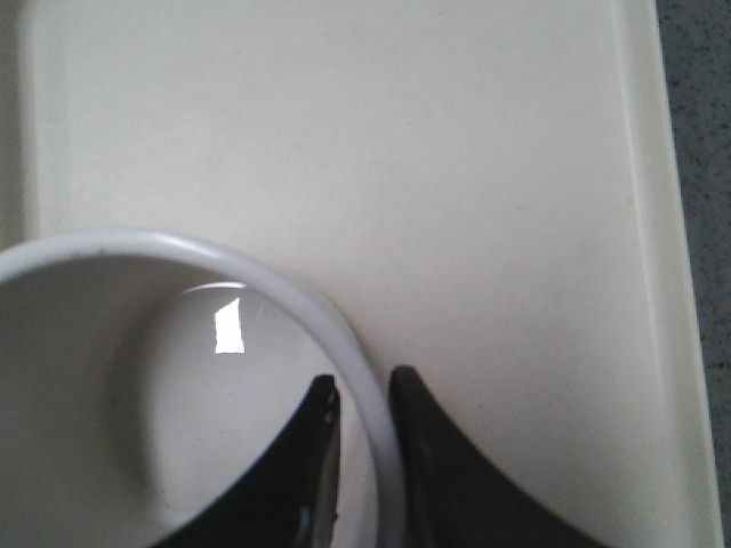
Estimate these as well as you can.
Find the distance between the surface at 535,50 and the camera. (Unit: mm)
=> Looks like 200 millimeters.
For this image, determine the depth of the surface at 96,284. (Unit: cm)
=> It's about 12.9 centimeters away.
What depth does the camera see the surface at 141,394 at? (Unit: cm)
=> It's about 17.6 centimeters away.
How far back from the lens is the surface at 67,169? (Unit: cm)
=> Its depth is about 18.4 centimeters.
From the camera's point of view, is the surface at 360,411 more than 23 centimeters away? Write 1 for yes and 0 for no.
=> 0
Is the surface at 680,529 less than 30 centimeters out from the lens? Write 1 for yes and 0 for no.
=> 1
